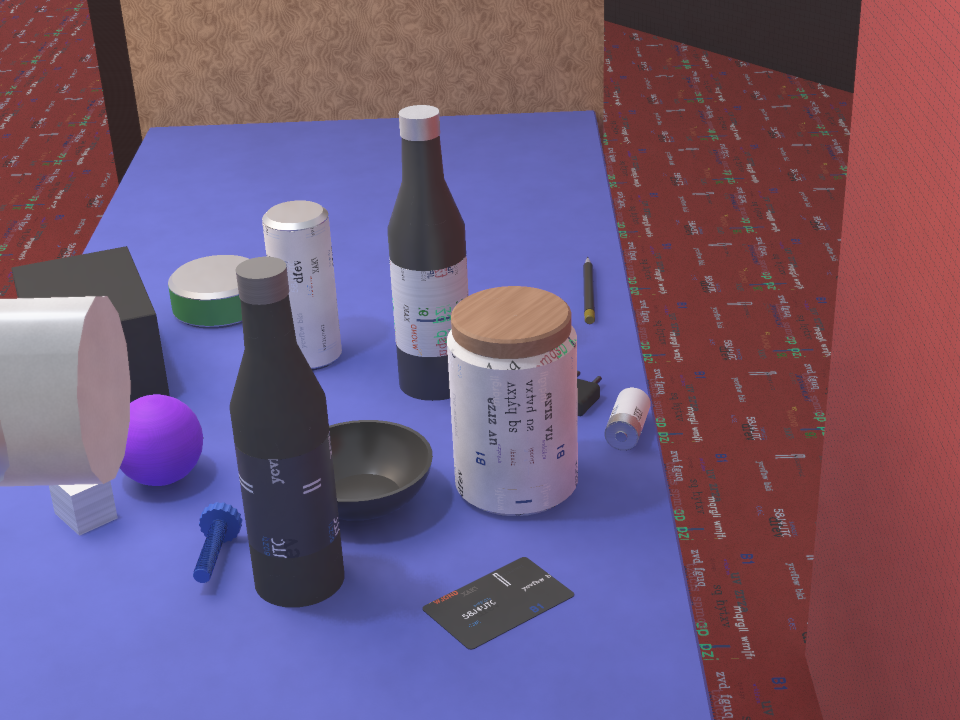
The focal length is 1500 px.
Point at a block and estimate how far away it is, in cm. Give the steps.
Location: (84, 505)
Edge pixels: (55, 512), (113, 501)
Size in pixels = sqrt((113 - 55)^2 + (512 - 501)^2) = 59 px
True size: about 4.4 cm
Depth = focal length * true size / size in pixels = 1500 * 4.4 / 59 = 111.9 cm
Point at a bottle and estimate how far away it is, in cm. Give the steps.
Location: (425, 258)
Edge pixels: (417, 105), (438, 400)
Size in pixels = sqrt((438 - 417)^2 + (400 - 105)^2) = 296 px
True size: about 23.6 cm
Depth = focal length * true size / size in pixels = 1500 * 23.6 / 296 = 119.6 cm
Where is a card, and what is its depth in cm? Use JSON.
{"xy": [497, 602], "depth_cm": 96.8}
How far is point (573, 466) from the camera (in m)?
1.056
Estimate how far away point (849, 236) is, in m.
1.813
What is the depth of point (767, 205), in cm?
358.8
